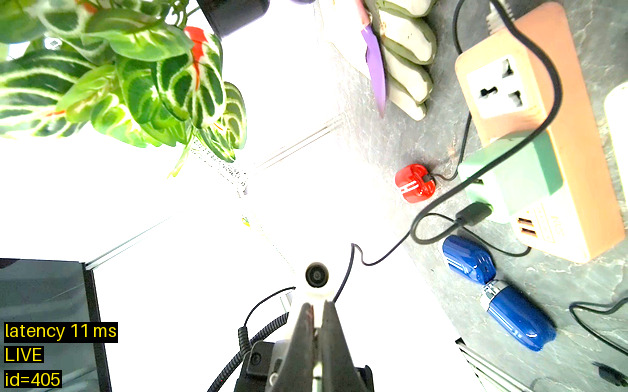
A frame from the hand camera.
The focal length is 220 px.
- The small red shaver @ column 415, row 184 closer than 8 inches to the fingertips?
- No
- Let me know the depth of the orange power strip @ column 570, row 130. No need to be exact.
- 5 inches
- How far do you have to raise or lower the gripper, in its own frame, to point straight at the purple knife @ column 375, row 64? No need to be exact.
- Up 4 inches
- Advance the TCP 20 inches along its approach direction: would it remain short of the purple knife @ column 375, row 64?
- No
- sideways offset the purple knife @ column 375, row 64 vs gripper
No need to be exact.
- Right 3 inches
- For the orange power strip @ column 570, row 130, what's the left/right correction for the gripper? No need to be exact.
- Right 6 inches
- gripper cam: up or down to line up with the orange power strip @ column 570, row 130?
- Up
